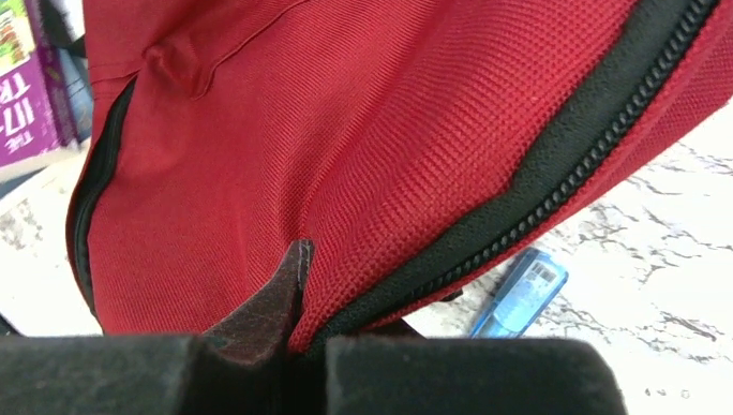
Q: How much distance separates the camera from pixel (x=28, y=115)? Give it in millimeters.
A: 294
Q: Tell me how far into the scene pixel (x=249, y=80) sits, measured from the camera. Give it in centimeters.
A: 21.8
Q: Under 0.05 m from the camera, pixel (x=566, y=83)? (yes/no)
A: no
